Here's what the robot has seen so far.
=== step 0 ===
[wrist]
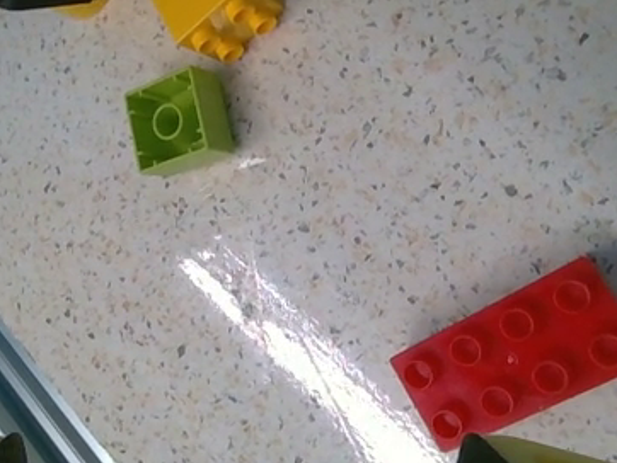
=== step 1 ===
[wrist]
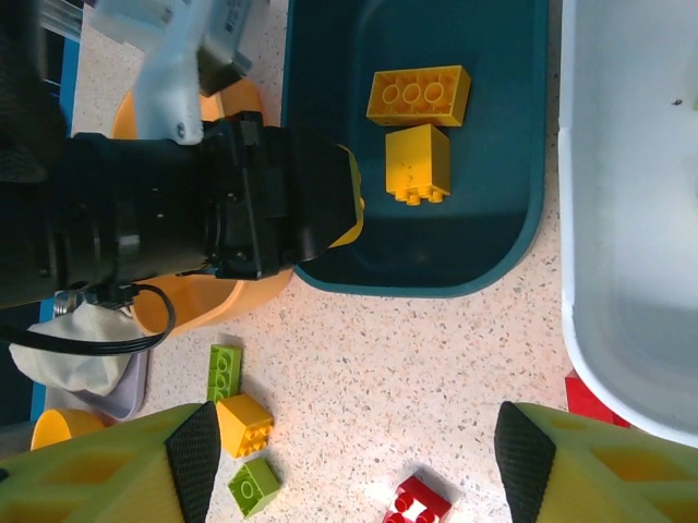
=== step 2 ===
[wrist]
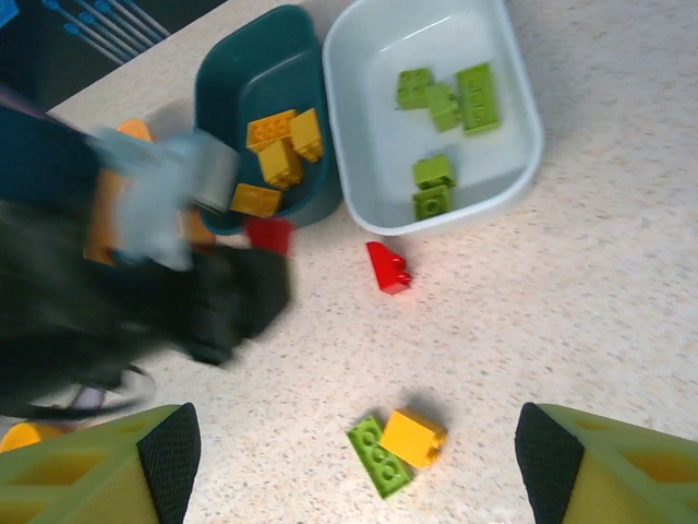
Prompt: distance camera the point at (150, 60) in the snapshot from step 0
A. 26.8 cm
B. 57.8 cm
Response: A

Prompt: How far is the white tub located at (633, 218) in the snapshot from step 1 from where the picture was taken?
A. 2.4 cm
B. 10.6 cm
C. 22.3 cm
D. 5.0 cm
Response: C

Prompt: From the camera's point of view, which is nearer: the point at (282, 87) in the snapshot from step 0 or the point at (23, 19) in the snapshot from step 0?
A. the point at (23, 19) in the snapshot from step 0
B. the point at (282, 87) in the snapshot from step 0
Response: B

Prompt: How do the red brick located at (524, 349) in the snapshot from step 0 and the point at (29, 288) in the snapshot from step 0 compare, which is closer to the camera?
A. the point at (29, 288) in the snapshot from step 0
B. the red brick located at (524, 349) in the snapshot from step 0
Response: B

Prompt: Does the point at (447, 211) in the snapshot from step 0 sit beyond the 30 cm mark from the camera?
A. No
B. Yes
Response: A

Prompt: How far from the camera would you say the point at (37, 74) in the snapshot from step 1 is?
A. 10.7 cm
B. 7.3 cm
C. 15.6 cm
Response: A

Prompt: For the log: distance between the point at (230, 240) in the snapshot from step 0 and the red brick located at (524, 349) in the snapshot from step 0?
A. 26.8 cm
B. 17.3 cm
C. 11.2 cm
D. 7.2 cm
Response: C

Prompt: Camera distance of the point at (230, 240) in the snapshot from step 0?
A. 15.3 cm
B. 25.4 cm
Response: B

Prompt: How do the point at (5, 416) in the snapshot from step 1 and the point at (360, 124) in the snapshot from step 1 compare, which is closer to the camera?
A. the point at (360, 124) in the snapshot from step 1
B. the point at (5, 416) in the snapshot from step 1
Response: A

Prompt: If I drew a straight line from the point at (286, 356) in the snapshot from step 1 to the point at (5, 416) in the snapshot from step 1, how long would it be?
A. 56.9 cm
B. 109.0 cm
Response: A

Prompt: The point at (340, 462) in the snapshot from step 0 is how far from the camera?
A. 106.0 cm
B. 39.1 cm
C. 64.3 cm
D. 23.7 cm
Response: D

